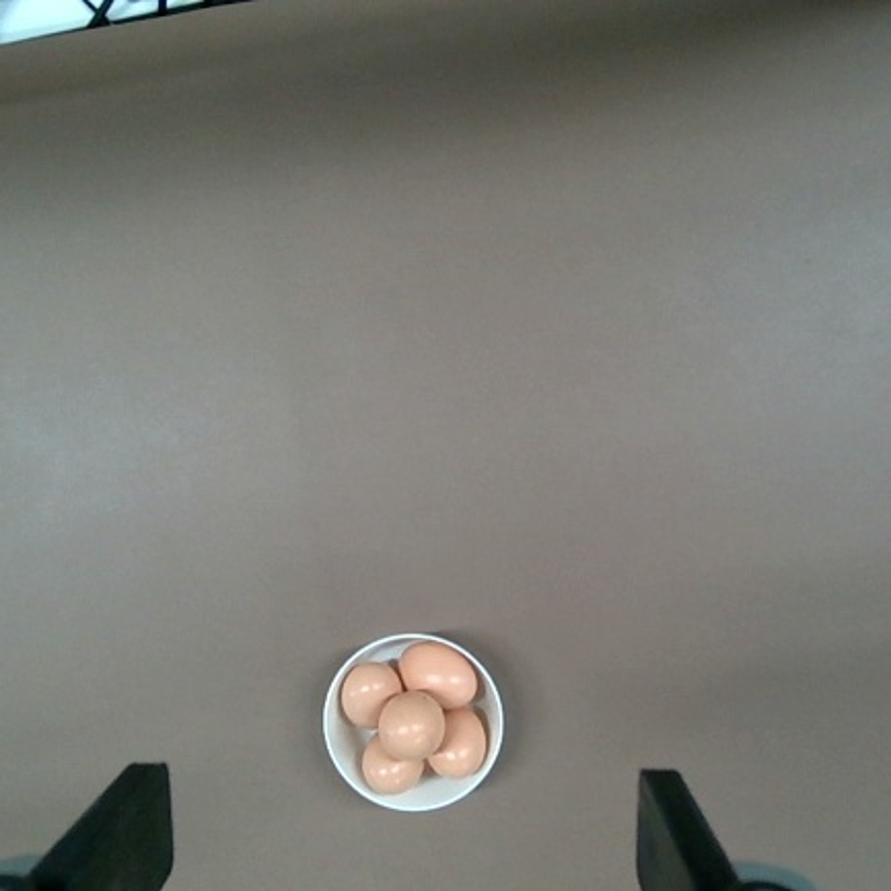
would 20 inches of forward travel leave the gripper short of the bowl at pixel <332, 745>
no

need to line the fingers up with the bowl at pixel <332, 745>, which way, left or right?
left

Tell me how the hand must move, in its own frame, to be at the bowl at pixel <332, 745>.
left: 2.9 inches, then down: 5.8 inches, then forward: 13.8 inches

